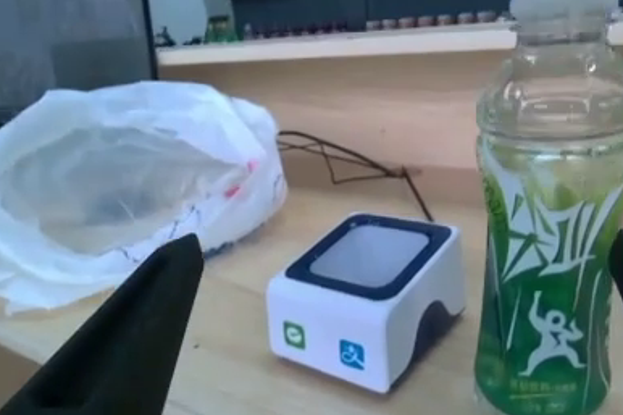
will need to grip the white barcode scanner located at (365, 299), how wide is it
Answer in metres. 0.134 m
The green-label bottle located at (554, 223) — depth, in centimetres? 21.5 cm
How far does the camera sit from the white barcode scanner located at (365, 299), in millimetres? 314 mm
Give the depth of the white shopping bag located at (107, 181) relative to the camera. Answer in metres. 0.666 m
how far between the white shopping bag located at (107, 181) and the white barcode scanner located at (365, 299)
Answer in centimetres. 50.0 cm
